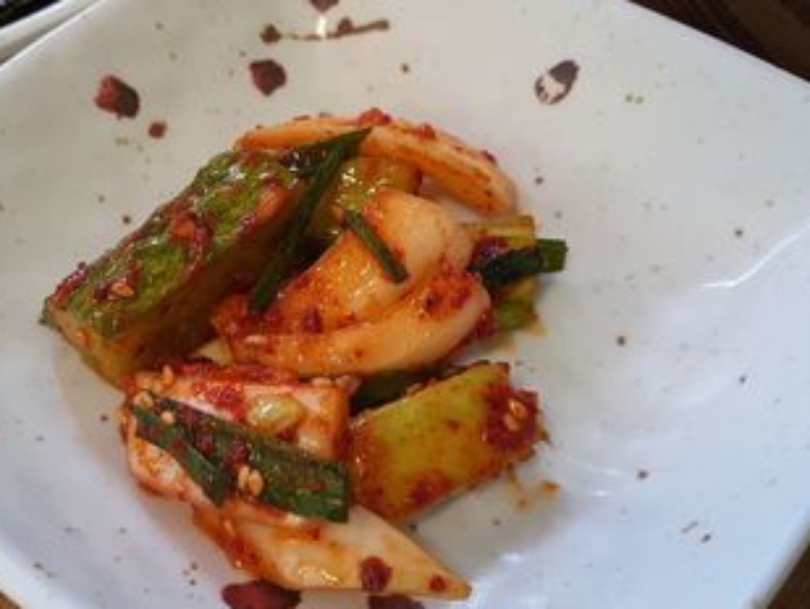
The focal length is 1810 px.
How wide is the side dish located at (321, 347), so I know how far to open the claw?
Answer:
It's about 8.0 cm across.
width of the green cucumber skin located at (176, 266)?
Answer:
It's about 1.8 cm across.
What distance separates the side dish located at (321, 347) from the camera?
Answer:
The side dish located at (321, 347) sits about 29.6 cm away.
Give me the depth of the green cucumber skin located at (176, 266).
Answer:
Somewhere near 29.9 cm.
